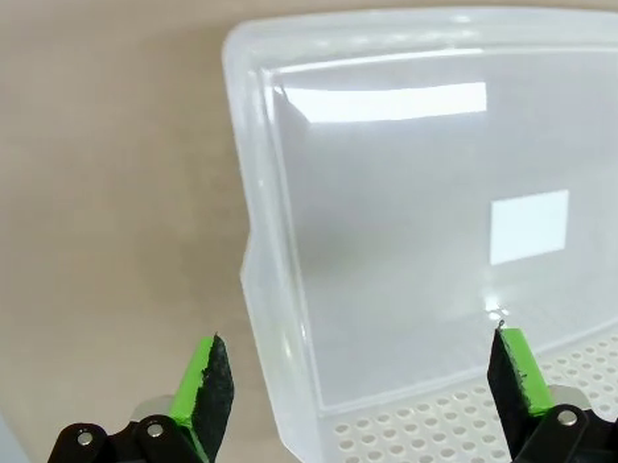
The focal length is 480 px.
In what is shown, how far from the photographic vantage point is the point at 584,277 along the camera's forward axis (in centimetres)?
26.3

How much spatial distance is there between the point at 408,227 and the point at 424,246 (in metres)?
0.014

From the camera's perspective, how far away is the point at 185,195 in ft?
0.684

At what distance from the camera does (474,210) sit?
0.234 meters

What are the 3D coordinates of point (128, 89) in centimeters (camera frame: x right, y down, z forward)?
(-7.8, -6.0, 18.8)

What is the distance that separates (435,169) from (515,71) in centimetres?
6.5

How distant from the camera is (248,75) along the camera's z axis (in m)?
0.128

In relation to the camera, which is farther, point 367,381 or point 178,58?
point 367,381

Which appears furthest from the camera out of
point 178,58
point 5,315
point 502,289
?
point 502,289

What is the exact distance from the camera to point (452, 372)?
0.881 feet

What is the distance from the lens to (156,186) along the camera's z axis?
205 millimetres

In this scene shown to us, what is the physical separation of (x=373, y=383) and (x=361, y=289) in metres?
0.062

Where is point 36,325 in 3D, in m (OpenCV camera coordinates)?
(-0.142, 0.049, 0.217)

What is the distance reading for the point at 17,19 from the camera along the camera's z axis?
16.8 centimetres

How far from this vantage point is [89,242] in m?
0.208

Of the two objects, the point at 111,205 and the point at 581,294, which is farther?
the point at 581,294

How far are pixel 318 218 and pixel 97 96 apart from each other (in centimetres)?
11.5

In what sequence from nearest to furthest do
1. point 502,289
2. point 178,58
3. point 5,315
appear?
1. point 178,58
2. point 5,315
3. point 502,289

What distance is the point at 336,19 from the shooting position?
0.397 feet

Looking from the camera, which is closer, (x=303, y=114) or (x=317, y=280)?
(x=303, y=114)

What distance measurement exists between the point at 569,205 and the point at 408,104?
116 mm

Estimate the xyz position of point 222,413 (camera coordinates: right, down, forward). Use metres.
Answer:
(-0.024, 0.050, 0.124)

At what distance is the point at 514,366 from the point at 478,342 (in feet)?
0.533
